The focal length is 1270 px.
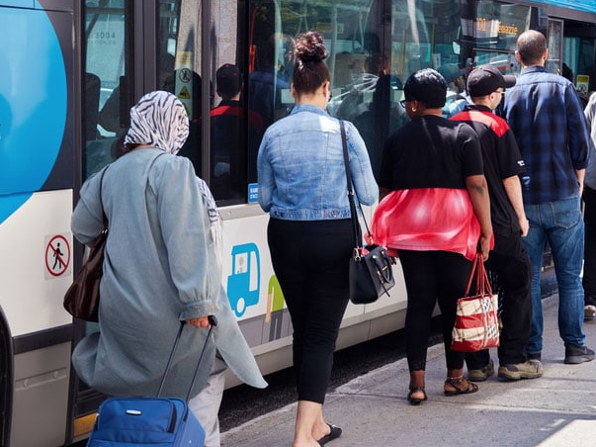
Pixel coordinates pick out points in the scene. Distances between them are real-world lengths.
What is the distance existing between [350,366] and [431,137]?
2471 millimetres

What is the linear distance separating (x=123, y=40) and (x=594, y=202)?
4747 mm

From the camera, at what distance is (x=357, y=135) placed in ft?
18.2

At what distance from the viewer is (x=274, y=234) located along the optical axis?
5566 millimetres

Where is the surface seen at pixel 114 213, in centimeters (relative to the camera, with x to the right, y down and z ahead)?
(-67, -4, 464)

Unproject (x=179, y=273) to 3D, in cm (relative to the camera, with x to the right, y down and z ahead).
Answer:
(-42, 18, 454)

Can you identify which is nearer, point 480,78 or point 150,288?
point 150,288

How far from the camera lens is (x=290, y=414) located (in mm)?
6538

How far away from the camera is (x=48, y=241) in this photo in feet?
16.5

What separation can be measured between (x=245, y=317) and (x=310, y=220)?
1.12 metres

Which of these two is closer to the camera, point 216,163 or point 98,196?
point 98,196

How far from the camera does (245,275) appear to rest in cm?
639

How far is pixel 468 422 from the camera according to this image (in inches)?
251

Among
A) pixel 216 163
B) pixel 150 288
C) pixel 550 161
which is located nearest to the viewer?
pixel 150 288

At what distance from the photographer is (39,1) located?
492cm

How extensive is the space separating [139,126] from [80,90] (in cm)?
62

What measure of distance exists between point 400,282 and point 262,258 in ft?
6.52

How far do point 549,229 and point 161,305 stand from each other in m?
3.55

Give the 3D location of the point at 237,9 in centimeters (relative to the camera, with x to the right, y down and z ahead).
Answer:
(-30, -107, 639)

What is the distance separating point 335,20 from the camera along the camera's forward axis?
7.25 metres

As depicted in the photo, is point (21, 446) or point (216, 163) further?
point (216, 163)

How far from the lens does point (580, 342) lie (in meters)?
7.81

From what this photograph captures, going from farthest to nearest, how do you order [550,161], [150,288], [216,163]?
[550,161]
[216,163]
[150,288]
